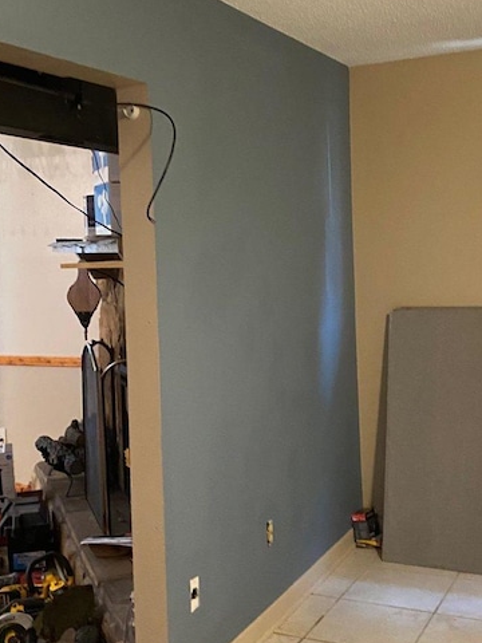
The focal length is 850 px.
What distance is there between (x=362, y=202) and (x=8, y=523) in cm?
238

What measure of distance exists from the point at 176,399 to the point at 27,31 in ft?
4.04

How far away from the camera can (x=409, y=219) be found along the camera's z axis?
166 inches

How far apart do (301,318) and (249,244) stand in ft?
1.98

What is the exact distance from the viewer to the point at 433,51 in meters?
3.97

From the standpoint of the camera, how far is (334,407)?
4067 millimetres

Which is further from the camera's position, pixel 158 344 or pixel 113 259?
pixel 113 259

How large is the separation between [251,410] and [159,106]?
1211 mm

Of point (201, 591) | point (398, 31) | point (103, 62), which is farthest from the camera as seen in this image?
point (398, 31)

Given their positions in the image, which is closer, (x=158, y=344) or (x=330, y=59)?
(x=158, y=344)

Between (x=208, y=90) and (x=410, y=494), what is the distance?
2.21 metres

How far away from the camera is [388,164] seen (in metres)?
4.22

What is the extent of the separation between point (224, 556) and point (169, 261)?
1103mm

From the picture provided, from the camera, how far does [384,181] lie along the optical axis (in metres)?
4.24

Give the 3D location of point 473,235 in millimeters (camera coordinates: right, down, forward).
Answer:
(1117, -417, 4076)

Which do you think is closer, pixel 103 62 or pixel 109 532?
pixel 103 62

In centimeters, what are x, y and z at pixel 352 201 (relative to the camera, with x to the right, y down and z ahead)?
(57, -61, 431)

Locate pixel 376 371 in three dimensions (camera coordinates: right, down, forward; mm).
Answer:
(693, 254, 4347)

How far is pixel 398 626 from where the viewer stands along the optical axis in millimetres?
3437

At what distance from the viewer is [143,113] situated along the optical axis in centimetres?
260

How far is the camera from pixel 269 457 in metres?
3.40

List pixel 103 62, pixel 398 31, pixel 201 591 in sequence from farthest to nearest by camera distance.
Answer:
1. pixel 398 31
2. pixel 201 591
3. pixel 103 62

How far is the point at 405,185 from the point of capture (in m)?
4.20
